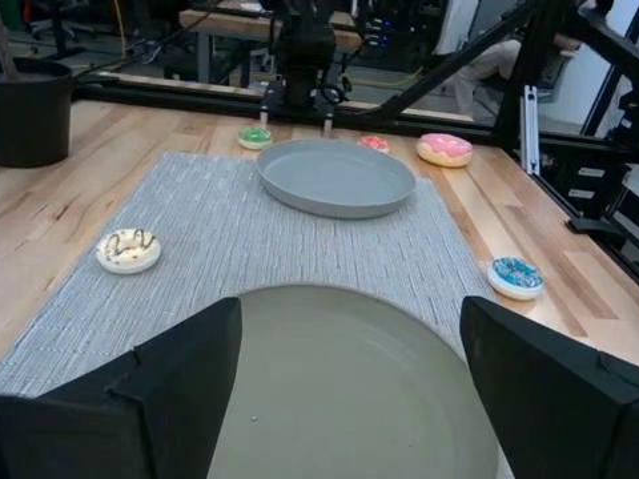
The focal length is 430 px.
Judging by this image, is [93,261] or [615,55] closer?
[93,261]

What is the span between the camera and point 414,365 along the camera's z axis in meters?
0.293

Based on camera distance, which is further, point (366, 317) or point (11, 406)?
point (366, 317)

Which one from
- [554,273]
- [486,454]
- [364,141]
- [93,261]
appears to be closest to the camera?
[486,454]

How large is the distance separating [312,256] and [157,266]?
0.137 metres

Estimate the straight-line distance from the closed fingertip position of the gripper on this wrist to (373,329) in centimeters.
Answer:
21.5

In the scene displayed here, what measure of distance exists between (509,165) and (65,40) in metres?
5.221

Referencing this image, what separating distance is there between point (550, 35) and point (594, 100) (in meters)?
2.586

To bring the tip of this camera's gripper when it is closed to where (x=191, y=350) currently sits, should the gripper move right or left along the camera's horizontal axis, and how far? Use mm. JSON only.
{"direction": "left", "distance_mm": 32}

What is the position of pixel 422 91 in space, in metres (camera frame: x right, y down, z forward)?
(0.170, -0.245, 0.714)

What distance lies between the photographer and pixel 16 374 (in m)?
0.259

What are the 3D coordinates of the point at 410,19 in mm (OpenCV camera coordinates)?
(673, -1628, 3193)

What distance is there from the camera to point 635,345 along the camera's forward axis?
13.88 inches

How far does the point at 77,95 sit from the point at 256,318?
62.4 cm

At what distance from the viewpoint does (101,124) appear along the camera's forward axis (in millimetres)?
627

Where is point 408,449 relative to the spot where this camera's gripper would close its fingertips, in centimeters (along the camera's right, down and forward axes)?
(4.1, 9.9, 13.3)

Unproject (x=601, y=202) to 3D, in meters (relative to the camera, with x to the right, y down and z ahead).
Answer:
(0.532, -0.069, 0.814)

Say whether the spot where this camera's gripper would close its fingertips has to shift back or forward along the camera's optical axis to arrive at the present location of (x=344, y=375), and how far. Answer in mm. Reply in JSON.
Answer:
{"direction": "forward", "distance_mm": 173}

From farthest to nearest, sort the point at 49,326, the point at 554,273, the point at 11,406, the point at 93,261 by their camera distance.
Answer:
the point at 554,273 → the point at 93,261 → the point at 49,326 → the point at 11,406

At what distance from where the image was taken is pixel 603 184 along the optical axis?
797 millimetres

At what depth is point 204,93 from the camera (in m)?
0.757

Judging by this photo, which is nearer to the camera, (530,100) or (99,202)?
(99,202)

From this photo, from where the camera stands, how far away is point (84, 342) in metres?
0.286

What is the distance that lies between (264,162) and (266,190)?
5.8 cm

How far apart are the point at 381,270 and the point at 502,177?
0.349 m

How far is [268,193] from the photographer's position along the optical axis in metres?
0.504

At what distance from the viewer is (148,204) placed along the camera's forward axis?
44.9 centimetres
